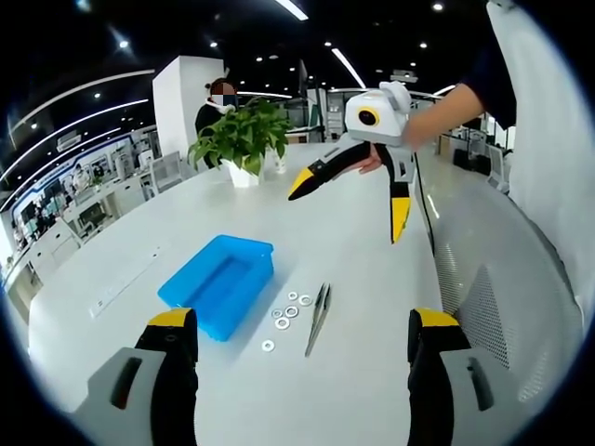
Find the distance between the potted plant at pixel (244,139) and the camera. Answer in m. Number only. 0.587
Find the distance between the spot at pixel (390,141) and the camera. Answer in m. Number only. 0.213
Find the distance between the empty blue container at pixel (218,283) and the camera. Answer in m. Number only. 0.302
